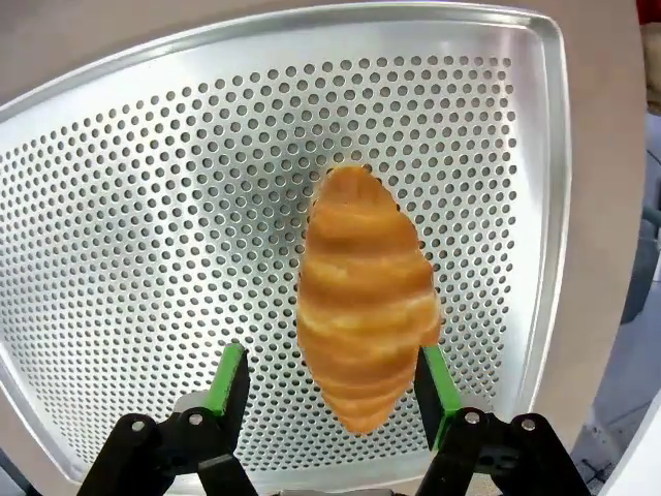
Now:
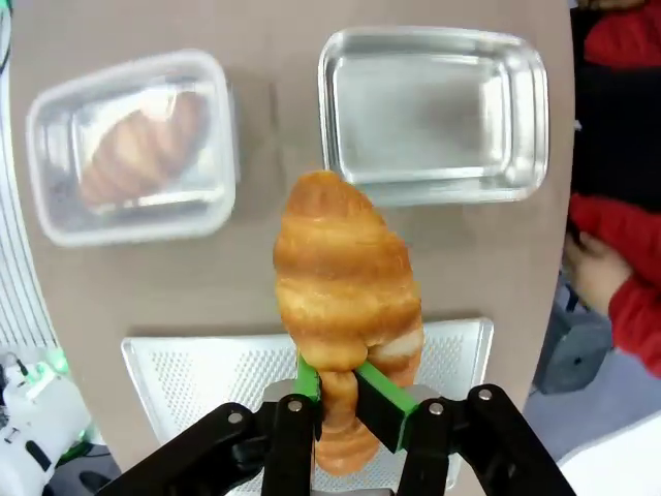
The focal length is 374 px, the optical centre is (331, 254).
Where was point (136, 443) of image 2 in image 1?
out of view
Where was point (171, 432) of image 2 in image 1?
[2, 351]
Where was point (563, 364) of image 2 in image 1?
hidden
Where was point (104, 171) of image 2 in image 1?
out of view
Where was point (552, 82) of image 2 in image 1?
out of view
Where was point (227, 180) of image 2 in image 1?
out of view
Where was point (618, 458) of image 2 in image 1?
out of view
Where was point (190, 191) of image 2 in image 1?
out of view
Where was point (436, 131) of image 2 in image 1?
out of view
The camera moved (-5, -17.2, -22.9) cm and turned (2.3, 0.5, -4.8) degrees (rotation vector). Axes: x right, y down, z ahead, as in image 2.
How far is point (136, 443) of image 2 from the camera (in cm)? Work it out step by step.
In image 1: out of view, so can't triangulate
Depth ≈ 43.4 cm
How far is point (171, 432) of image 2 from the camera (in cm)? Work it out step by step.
In image 1: (2, 351)
Lens distortion: too large to triangulate
Depth ≈ 42.1 cm
